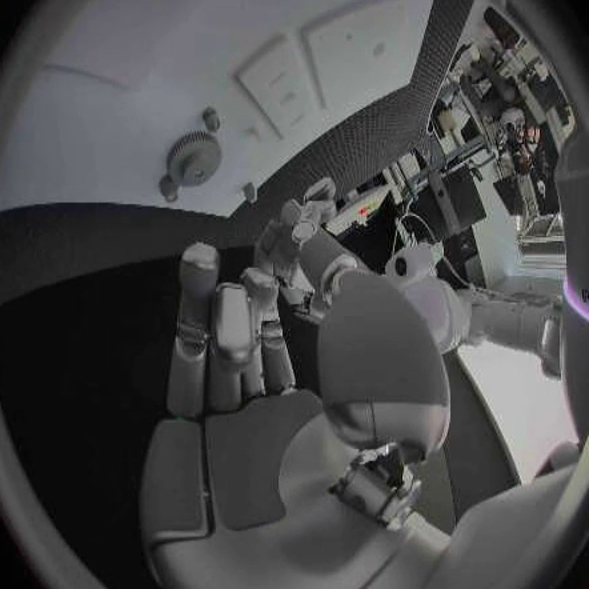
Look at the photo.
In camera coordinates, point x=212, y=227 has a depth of 320 mm.
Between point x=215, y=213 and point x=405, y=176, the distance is 1088 mm.
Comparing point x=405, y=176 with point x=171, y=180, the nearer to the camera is point x=171, y=180.
